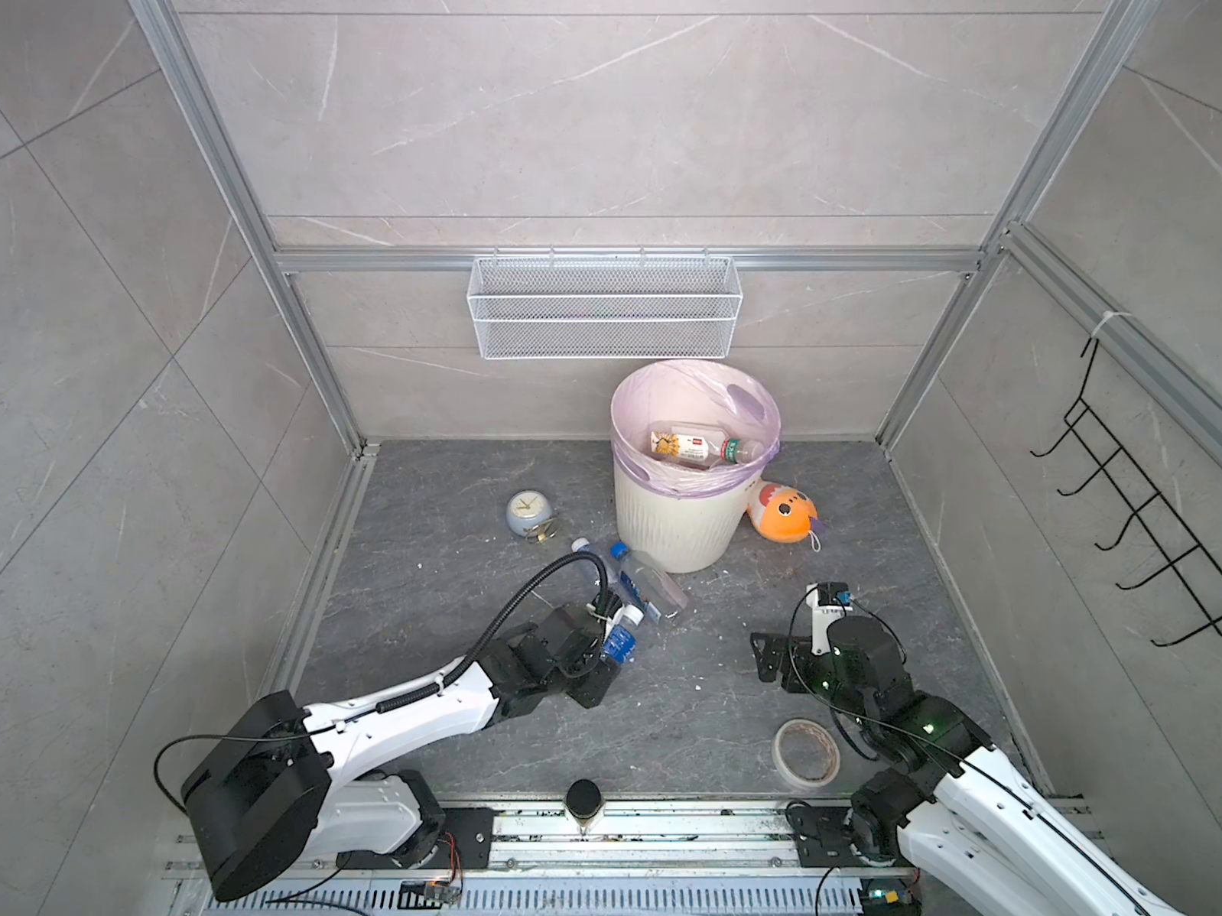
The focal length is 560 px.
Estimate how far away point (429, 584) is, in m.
1.004
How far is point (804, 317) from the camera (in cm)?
103.4
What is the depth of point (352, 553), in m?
1.057
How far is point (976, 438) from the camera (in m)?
1.004
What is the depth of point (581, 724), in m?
0.848
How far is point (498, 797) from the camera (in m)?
0.806
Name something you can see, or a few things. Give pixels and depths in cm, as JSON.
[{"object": "white wire mesh basket", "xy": [514, 315], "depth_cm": 89.8}, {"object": "orange fish plush toy", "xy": [787, 515], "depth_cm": 98.6}, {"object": "black lidded small jar", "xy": [583, 797], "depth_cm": 70.5}, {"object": "beige tape roll", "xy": [806, 755], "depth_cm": 82.6}, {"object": "cream plastic waste bin", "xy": [693, 534], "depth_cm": 90.6}]
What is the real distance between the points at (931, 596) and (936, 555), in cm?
15.1
